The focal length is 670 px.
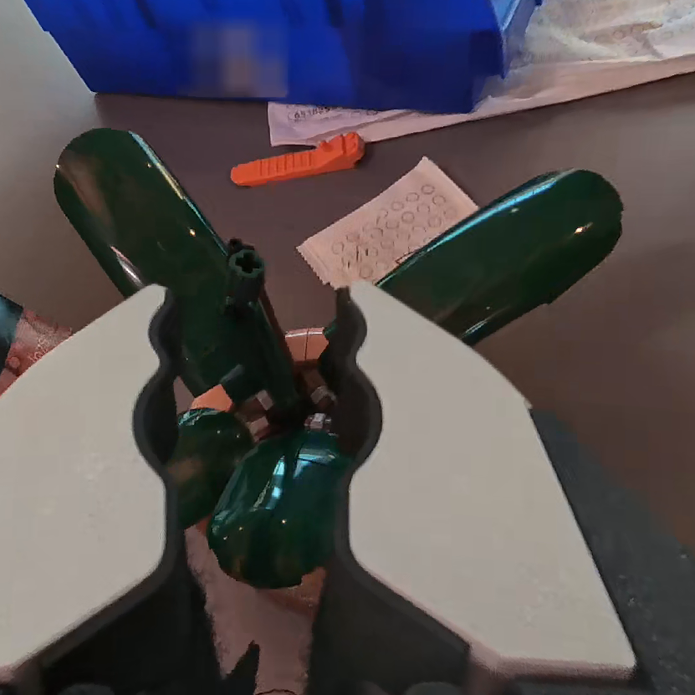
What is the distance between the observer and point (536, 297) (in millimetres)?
173

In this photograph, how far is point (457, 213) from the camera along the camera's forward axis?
12.59 inches

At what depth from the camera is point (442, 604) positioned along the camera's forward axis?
0.231 feet

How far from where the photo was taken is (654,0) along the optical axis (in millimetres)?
385

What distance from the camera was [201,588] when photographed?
0.799 ft

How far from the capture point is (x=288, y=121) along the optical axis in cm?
38.1

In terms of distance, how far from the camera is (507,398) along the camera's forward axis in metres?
0.100
